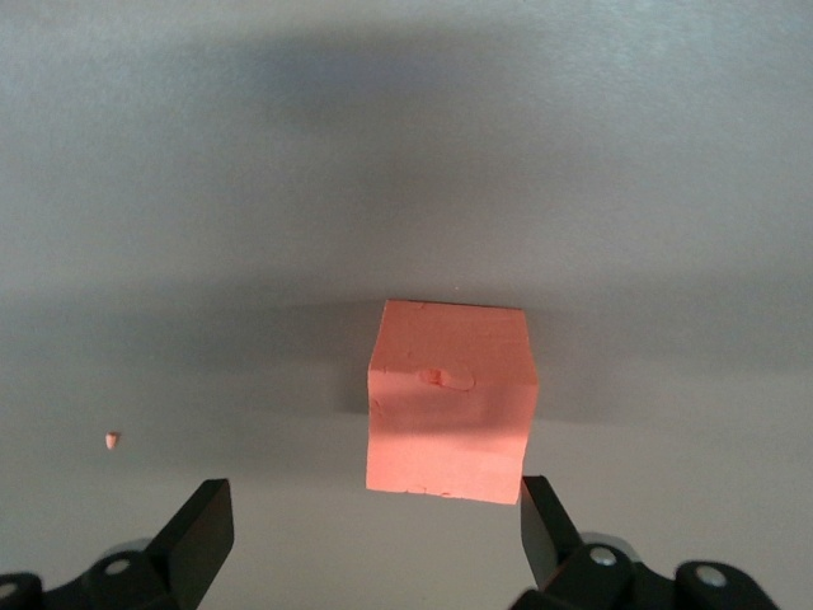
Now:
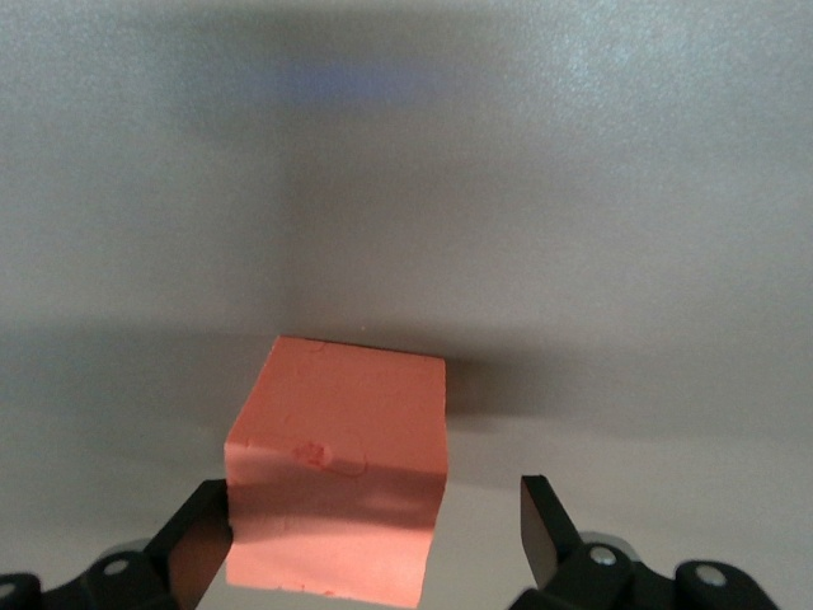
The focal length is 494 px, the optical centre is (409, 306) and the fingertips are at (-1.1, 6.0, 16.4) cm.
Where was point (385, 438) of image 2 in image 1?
[487, 363]
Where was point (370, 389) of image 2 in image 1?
[468, 332]
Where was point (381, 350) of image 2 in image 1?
[470, 305]
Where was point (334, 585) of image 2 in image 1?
[450, 486]
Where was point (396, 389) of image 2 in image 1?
[489, 331]
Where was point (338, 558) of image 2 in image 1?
[452, 461]
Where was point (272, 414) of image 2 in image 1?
[399, 351]
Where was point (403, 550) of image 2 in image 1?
[504, 452]
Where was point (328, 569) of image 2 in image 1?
[444, 472]
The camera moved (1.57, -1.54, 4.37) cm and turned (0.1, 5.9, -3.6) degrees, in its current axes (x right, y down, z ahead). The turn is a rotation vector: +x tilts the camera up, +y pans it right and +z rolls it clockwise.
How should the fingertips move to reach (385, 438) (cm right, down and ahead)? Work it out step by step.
In image 1: (487, 363)
Lens distortion: small
With the camera's turn undone = (487, 363) rotated by (-0.1, -5.9, 3.6) degrees = (432, 366)
Parallax in y = 366 - 438 = -72 px
Pixels from centre = 366 - 306 = 60 px
Depth = (focal length * move down - pixels from centre * move ahead) / parallax = (494 * (-1.54) - 60 * 4.37) / (-72) = (-760.76 - 262.2) / (-72) = -1022.96 / (-72) = 14.2 cm
Right of the camera = (x - centre x) * depth / focal length = (385 - 409) * 14.2 / 494 = -0.7 cm
Down from the camera = (y - centre y) * depth / focal length = (438 - 306) * 14.2 / 494 = 3.8 cm
Offset = (right, down, depth) - fingertips = (-0.7, 3.8, 14.2) - (-1.1, 6.0, 16.4) = (0.4, -2.2, -2.2) cm
Would closing now pinch that exact spot? no
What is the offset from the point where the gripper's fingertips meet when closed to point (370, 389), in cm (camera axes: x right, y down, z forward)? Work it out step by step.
In image 1: (468, 332)
Lens distortion: small
With the camera's turn undone = (468, 332) rotated by (-0.1, -5.9, 3.6) degrees = (415, 335)
Parallax in y = 335 - 389 = -54 px
Pixels from centre = 335 - 306 = 29 px
Depth = (focal length * move down - pixels from centre * move ahead) / parallax = (494 * (-1.54) - 29 * 4.37) / (-54) = (-760.76 - 126.73) / (-54) = -887.49 / (-54) = 16.4 cm
Right of the camera = (x - centre x) * depth / focal length = (370 - 409) * 16.4 / 494 = -1.3 cm
Down from the camera = (y - centre y) * depth / focal length = (389 - 306) * 16.4 / 494 = 2.8 cm
Offset = (right, down, depth) - fingertips = (-1.3, 2.8, 16.4) - (-1.1, 6.0, 16.4) = (-0.2, -3.2, 0.0) cm
Would closing now pinch that exact spot? no
